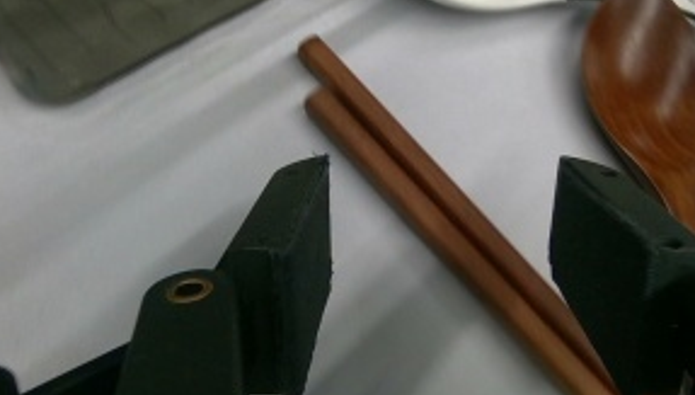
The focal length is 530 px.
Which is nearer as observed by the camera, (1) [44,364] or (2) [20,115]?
(1) [44,364]

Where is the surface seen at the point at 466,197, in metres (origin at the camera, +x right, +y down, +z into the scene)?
(0.030, 0.000, 0.129)

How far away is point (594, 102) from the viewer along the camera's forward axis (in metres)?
0.145

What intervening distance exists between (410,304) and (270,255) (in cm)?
6.6

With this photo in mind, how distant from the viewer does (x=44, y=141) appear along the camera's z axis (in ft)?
0.444

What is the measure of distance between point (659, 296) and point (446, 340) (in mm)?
62

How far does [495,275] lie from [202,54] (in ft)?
0.327

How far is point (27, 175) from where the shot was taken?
0.131 metres

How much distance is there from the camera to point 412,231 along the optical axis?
13.4 cm

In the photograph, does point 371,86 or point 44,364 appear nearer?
point 44,364

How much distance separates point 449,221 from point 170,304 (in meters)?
0.079

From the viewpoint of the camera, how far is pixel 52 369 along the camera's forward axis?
114mm

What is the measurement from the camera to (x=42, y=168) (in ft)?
0.434

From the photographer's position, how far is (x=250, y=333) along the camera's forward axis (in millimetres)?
69

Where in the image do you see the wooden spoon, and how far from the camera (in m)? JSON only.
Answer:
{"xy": [647, 93], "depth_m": 0.143}

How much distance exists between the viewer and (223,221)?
0.130 m

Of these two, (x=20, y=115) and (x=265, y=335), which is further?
(x=20, y=115)

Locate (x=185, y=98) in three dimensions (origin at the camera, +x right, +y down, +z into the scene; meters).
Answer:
(-0.043, -0.027, 0.144)
